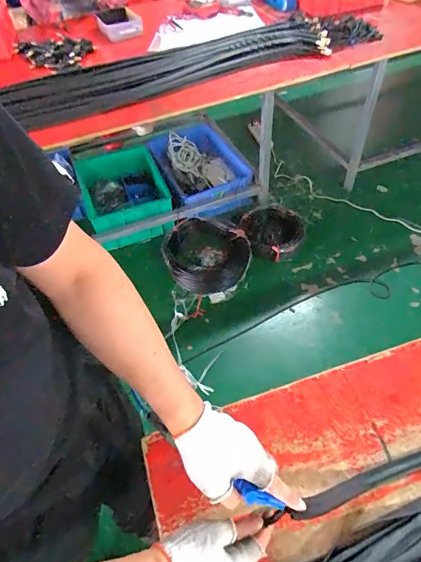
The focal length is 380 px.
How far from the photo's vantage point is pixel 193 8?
2.010 meters

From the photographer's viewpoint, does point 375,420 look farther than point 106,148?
No

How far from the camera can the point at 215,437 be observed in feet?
1.600

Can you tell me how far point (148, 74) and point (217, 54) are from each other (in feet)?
1.009

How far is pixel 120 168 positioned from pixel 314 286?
1.242 meters

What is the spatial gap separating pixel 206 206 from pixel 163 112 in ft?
2.019

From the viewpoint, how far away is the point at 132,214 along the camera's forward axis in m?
2.002

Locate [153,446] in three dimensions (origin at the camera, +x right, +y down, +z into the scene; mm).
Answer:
(-100, 290, 674)

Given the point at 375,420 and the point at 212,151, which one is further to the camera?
the point at 212,151

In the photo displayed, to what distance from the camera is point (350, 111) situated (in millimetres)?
2464

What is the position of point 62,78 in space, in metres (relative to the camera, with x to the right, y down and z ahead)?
(-0.615, -0.843, 1.602)

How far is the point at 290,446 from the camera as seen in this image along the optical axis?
0.644m

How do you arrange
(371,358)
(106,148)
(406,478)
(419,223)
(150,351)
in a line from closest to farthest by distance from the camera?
(150,351), (406,478), (371,358), (419,223), (106,148)

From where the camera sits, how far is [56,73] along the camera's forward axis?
160.6 cm

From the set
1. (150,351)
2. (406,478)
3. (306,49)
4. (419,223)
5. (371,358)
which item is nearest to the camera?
(150,351)

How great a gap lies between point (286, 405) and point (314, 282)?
1159mm

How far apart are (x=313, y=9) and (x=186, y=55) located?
726 mm

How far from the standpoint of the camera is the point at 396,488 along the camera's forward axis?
1.947ft

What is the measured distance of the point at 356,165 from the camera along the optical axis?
208.2 cm

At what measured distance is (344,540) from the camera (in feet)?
1.809

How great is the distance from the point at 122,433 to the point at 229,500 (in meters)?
0.246

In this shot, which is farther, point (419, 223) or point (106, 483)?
point (419, 223)

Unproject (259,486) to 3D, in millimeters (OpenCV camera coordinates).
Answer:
(59, 247, 463)
